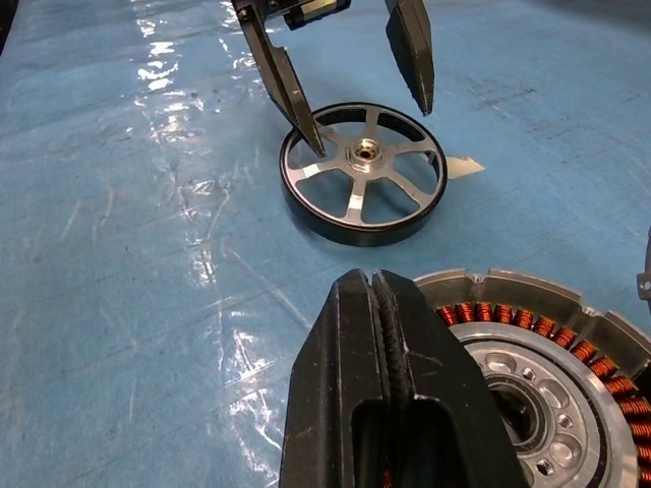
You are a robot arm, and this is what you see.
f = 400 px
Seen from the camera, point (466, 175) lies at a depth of 23 cm.
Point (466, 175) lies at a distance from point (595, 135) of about 10 cm.
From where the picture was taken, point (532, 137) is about 26 cm away.
